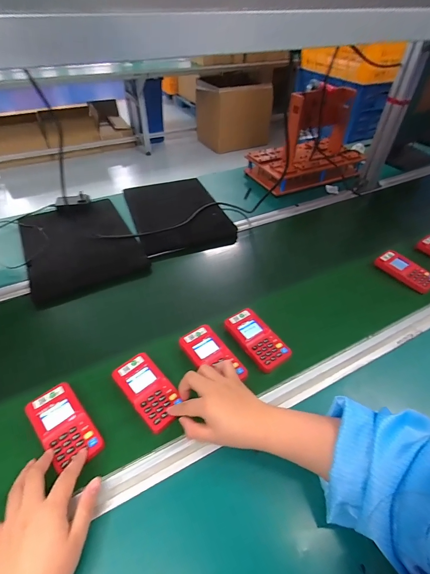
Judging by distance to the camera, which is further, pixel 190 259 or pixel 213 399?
pixel 190 259

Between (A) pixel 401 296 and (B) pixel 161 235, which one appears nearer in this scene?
(B) pixel 161 235

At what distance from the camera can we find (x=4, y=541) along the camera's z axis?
1.034 feet

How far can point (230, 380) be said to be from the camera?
0.44m

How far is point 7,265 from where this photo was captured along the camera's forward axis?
0.68m

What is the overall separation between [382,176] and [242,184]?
1.869ft

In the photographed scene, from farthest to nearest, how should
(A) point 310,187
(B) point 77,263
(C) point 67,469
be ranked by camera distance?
1. (A) point 310,187
2. (B) point 77,263
3. (C) point 67,469

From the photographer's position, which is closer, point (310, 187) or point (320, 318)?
point (310, 187)

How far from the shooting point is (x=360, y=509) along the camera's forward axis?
1.119 ft

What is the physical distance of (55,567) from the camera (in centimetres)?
30.1

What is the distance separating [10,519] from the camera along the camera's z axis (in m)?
0.33

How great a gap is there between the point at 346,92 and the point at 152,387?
1.01m

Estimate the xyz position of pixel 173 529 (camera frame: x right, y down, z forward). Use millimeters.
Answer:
(-55, 322, 407)

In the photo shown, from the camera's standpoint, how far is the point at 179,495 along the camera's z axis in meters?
0.42

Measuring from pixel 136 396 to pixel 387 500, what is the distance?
1.110 feet

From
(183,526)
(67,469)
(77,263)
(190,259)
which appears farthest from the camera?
(190,259)

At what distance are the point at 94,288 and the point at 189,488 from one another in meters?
0.44

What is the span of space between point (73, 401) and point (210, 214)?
0.59m

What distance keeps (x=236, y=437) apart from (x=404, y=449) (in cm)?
19.4

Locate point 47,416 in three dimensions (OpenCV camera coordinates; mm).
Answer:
(-240, 186, 438)

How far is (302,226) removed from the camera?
3.968 feet

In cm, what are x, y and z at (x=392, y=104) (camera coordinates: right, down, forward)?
(49.3, -50.5, 84.8)

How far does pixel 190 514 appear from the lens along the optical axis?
1.373 feet
